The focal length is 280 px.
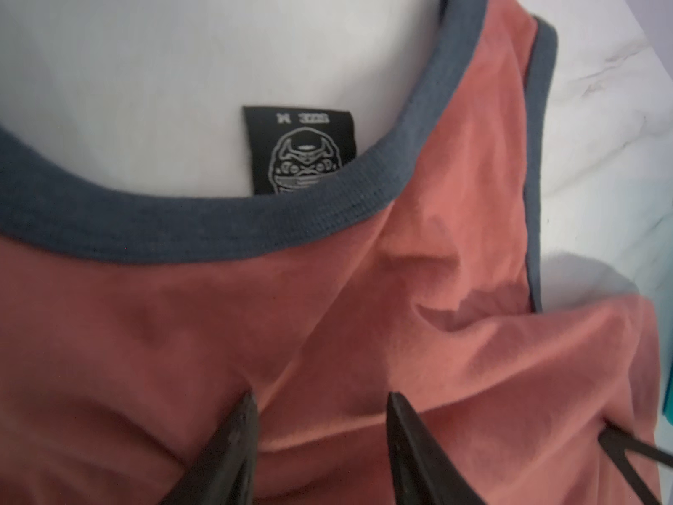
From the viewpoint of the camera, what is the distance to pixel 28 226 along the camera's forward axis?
0.062 meters

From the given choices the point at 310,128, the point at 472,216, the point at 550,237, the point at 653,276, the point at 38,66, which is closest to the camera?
the point at 38,66

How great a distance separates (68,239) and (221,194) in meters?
0.037

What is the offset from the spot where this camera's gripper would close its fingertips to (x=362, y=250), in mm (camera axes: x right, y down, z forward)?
(14, -51, 9)

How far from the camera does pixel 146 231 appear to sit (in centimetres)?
7.2

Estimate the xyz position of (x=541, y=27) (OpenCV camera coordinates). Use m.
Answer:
(0.101, -0.104, 0.143)

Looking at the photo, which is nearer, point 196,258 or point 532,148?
point 196,258

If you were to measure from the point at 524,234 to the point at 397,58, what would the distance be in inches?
4.27

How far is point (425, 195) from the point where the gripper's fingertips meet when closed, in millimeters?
82

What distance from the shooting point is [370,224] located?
4.06 inches

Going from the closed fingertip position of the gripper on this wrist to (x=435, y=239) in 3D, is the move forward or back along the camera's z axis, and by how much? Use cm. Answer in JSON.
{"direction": "forward", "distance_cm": 2.4}

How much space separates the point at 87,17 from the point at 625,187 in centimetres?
32.8

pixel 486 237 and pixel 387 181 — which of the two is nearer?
pixel 387 181

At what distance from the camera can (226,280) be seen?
0.083 meters

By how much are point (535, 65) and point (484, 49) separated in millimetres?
43

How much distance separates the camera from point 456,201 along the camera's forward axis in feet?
0.406

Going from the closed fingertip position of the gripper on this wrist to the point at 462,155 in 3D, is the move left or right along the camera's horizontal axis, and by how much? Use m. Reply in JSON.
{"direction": "right", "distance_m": 0.056}

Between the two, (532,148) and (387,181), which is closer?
(387,181)

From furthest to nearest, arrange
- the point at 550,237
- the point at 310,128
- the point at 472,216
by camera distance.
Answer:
the point at 550,237, the point at 472,216, the point at 310,128

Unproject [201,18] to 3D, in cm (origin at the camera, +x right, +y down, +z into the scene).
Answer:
(-3.6, -5.9, 7.4)

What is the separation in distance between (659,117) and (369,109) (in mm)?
298

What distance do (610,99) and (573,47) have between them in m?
0.061

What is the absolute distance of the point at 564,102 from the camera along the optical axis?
0.169m

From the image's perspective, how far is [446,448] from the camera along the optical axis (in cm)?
13.1

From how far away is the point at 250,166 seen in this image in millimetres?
86

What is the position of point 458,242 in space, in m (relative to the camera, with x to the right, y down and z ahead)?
(0.055, -0.004, 0.132)

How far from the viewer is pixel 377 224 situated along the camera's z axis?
0.343ft
